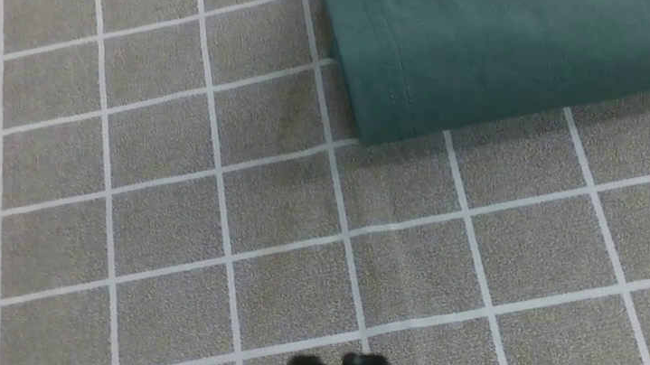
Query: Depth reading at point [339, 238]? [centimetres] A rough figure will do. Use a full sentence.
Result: The z-distance from the camera to point [339, 238] is 32 centimeters.
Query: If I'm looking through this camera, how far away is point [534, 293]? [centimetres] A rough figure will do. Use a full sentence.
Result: The camera sees point [534, 293] at a depth of 30 centimeters.
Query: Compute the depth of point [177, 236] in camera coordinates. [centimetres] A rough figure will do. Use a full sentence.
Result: The camera depth at point [177, 236] is 33 centimeters.
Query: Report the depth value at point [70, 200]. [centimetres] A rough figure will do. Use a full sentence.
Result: In this image, the depth of point [70, 200] is roughly 35 centimeters.
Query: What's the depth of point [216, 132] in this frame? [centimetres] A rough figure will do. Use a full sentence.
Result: Point [216, 132] appears at a camera distance of 35 centimeters.
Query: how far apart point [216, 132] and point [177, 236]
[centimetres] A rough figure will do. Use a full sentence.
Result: As the crow flies, point [216, 132] to point [177, 236] is 5 centimeters.
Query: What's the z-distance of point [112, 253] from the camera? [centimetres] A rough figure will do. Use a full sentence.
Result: The picture puts point [112, 253] at a depth of 33 centimeters.
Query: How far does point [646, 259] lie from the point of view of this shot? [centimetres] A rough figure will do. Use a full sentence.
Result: Along the camera's viewing axis, point [646, 259] is 30 centimeters out.
